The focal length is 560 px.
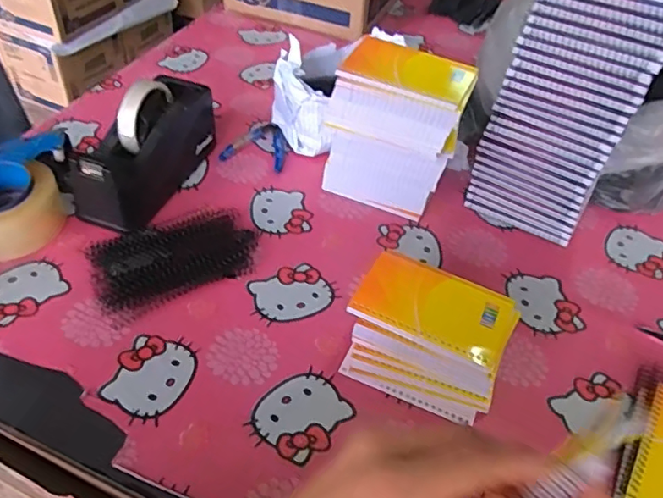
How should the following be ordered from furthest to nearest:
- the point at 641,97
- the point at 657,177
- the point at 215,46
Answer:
the point at 215,46 → the point at 657,177 → the point at 641,97

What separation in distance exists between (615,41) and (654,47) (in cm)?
3.4

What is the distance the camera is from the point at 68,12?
1.98m

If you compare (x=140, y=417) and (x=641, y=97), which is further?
(x=641, y=97)

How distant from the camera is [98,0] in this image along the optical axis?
211.1cm

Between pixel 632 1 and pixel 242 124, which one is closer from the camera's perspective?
pixel 632 1

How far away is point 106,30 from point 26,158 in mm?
1781

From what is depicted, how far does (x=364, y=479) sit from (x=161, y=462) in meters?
0.27

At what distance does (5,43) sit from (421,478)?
7.627 ft

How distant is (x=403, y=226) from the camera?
681 mm

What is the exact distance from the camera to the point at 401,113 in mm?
577

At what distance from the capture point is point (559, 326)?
590mm

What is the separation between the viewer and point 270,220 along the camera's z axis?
674 mm

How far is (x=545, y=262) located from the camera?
0.65 m

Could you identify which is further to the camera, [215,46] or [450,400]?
[215,46]

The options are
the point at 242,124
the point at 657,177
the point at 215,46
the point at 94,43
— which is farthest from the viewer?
the point at 94,43

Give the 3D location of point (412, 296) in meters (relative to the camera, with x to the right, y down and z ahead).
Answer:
(0.073, 0.043, 0.502)

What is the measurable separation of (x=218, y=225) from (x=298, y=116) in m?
0.20

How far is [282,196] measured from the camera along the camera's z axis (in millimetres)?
709

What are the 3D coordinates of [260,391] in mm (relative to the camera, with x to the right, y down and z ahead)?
(-65, 131, 512)

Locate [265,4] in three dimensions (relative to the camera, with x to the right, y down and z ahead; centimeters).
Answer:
(-12.7, -46.6, 106.3)

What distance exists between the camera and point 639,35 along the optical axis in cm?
51.4

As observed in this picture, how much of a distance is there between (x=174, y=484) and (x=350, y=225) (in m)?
0.35
